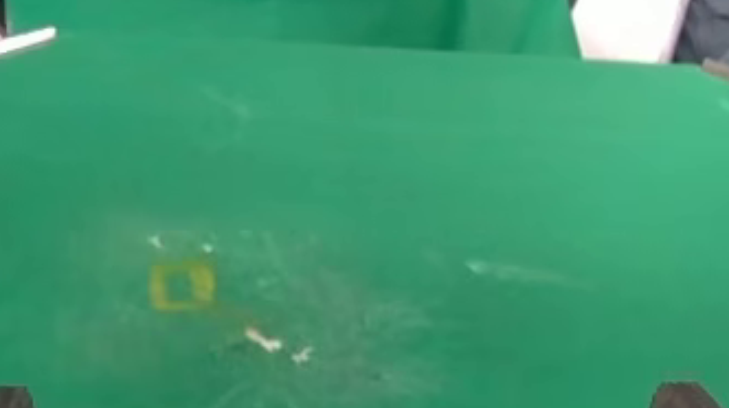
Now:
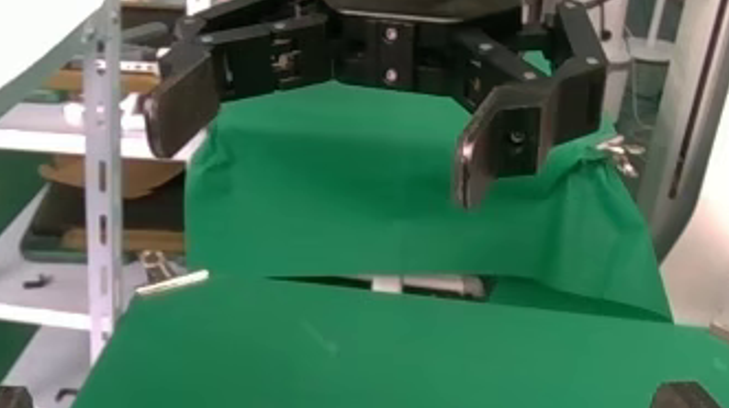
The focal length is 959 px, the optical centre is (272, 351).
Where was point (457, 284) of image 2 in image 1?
hidden
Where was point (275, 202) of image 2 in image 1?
out of view
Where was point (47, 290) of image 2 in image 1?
out of view
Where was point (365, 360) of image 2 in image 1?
[292, 123]
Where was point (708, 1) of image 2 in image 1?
out of view
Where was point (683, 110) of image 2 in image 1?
out of view
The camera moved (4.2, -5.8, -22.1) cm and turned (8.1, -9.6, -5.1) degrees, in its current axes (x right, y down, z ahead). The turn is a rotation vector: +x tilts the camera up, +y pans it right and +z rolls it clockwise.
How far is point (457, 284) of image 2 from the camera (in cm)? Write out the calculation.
In image 1: hidden, so can't triangulate
Estimated depth ~ 143.1 cm
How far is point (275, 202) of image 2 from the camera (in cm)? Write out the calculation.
In image 1: out of view, so can't triangulate
Estimated depth ~ 137.4 cm
